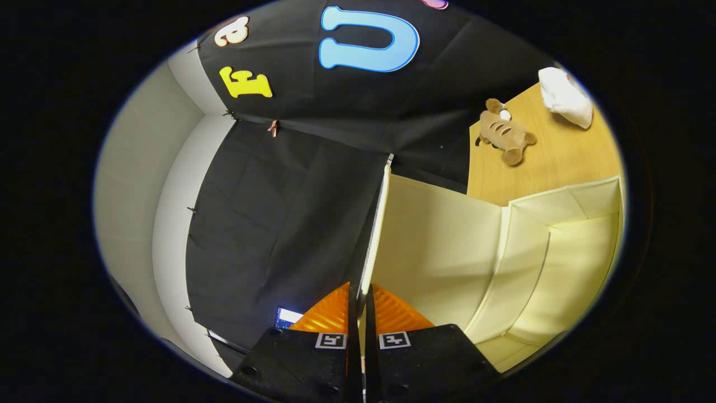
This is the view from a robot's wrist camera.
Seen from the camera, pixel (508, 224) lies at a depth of 19.6 cm.
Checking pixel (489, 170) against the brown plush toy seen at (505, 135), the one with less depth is the brown plush toy seen at (505, 135).
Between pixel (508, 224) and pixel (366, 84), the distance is 69.8 cm.
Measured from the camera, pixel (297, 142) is 95.0 cm away.
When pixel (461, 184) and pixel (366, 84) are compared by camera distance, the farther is pixel (461, 184).
